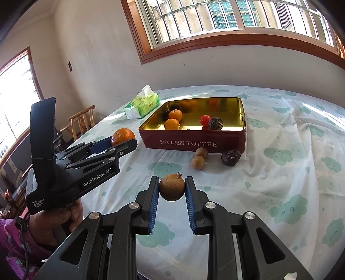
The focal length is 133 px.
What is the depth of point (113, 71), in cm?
112.0
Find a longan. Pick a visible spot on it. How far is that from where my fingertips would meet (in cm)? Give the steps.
Where the fingertips would meet: pixel (172, 183), depth ≈ 12.9 cm
Longan: pixel (172, 187), depth ≈ 10.8 cm
Forward = object depth − fingertip depth = 10.8 − 12.9 = -2.1 cm
Right of the fingertips ≈ -0.1 cm
Down from the fingertips ≈ -0.2 cm
Distance = √(forward² + right² + down²) = √((-2.1)² + (-0.1)² + (-0.2)²) = 2.1 cm
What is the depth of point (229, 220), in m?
0.062
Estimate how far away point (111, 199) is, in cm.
22.0
